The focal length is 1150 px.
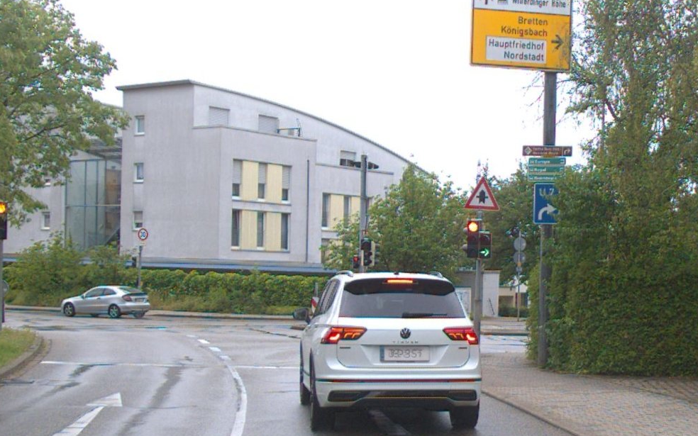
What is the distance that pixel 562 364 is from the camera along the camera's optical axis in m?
20.8

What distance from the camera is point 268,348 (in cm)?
2858

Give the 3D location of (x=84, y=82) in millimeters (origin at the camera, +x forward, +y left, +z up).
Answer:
(23850, 5233, 2562)

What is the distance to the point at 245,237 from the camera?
225 ft

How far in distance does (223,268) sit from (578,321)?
4683 centimetres

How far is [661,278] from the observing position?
63.1 feet

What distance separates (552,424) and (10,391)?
25.8ft

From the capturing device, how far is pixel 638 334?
1929cm

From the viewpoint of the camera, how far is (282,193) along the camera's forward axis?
233 feet

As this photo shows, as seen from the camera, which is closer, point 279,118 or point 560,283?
point 560,283

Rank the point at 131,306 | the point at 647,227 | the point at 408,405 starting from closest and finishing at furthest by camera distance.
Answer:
the point at 408,405
the point at 647,227
the point at 131,306

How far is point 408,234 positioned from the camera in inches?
2062

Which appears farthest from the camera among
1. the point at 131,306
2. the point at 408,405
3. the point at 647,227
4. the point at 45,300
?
the point at 45,300

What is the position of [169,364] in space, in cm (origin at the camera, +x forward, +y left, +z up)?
(2233, 341, -269)

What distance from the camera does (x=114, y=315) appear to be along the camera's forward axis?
5250 centimetres

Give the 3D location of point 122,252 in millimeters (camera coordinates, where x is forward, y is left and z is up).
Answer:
(72720, 13861, -2074)

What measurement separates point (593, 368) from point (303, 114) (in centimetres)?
5713

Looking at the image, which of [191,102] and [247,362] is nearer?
[247,362]

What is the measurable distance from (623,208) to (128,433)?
10503 mm

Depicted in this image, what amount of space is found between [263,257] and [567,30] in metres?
48.8

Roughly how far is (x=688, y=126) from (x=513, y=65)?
483cm

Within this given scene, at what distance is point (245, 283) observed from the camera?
5789 centimetres
